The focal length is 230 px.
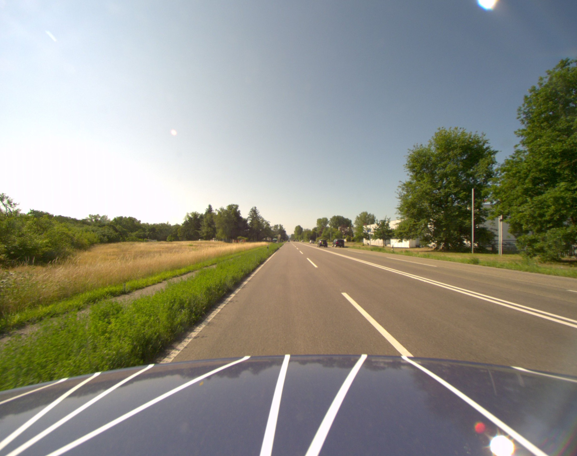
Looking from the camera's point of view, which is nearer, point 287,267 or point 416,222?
point 287,267

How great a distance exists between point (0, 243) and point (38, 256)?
2149 mm

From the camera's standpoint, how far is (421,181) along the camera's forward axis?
1180 inches

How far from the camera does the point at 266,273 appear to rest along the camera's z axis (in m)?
11.1

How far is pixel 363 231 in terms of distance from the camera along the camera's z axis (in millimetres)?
62782

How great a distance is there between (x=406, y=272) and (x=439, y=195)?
90.7 ft

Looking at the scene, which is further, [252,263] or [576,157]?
[576,157]

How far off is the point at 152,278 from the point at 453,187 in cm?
3066

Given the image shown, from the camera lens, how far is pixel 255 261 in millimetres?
13458

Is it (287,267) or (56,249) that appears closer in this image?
(287,267)

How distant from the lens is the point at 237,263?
1277cm

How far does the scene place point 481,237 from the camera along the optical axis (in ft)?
82.4

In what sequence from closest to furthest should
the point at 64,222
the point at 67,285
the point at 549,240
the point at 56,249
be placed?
the point at 67,285 → the point at 549,240 → the point at 56,249 → the point at 64,222

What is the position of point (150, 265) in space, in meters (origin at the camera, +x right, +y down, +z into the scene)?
(-6.41, 1.79, 10.46)

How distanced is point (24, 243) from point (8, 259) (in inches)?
55.2

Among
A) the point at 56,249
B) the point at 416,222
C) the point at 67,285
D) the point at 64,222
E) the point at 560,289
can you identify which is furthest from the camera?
the point at 64,222

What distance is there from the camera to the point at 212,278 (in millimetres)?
7395

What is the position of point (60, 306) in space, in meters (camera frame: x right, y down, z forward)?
(-5.91, 2.06, 5.76)

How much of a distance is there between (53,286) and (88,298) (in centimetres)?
106

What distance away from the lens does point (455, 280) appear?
8.54 m

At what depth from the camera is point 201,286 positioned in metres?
5.73

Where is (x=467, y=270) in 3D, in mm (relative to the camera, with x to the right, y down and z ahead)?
(9223, 2214, 11628)

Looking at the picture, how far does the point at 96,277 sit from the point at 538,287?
14961mm
